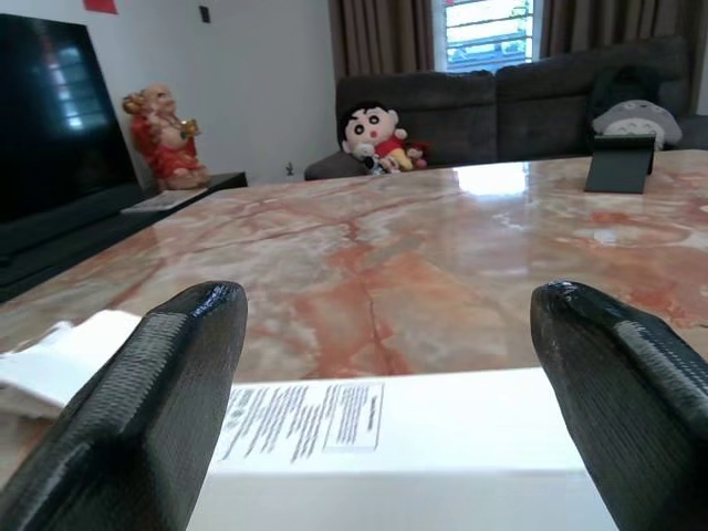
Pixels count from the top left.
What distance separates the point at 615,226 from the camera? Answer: Roughly 17.6 in.
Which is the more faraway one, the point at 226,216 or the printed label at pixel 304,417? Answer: The point at 226,216.
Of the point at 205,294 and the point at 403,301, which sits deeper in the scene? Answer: The point at 403,301.
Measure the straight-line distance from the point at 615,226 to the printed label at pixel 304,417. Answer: Roughly 15.4 in.
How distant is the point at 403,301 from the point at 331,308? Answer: Roughly 2.3 in.
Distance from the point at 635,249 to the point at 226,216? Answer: Roughly 21.6 in.
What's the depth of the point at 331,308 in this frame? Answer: Roughly 14.4 in.
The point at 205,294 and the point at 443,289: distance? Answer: Roughly 11.7 in.
